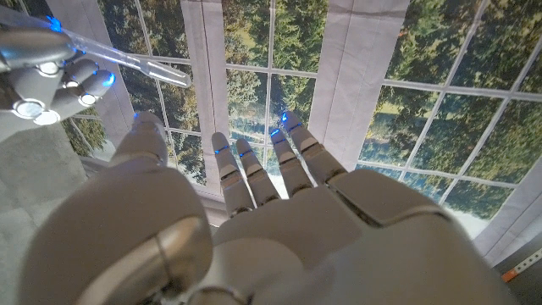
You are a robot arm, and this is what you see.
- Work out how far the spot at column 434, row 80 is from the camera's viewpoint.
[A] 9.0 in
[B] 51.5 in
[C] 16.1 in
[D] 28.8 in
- [C] 16.1 in
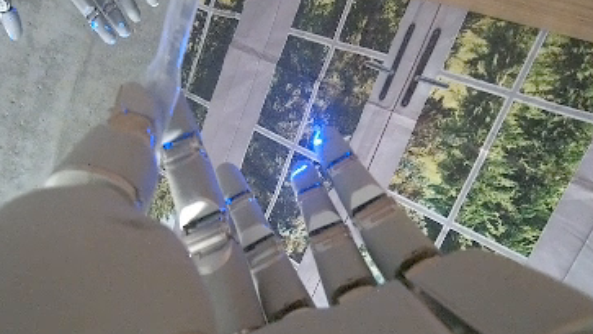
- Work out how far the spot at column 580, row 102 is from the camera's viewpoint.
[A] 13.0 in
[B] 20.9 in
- [B] 20.9 in
